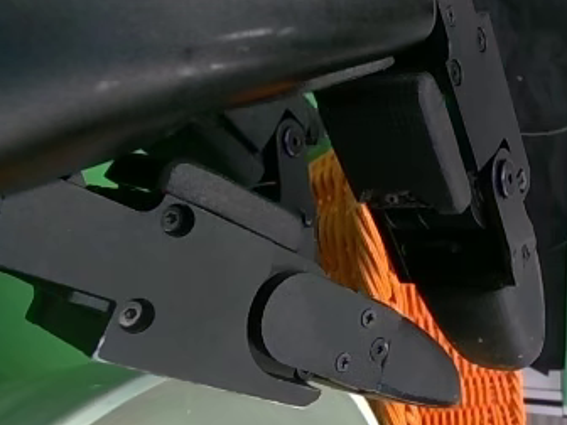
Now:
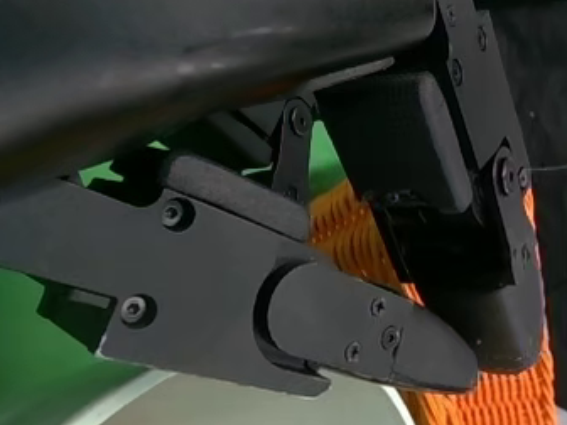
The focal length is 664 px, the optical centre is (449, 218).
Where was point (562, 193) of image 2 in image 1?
[548, 160]
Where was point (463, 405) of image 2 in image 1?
hidden
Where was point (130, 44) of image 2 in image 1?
on the gripper
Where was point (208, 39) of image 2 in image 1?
on the gripper
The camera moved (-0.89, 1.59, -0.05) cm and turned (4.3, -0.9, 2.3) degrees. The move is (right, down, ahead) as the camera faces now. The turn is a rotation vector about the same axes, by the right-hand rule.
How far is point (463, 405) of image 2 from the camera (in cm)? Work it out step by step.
Match in image 1: hidden, so can't triangulate
Depth ≈ 42.0 cm
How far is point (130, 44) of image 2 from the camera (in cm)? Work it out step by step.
Match in image 1: it moves with the camera, so can't triangulate
Depth ≈ 6.4 cm
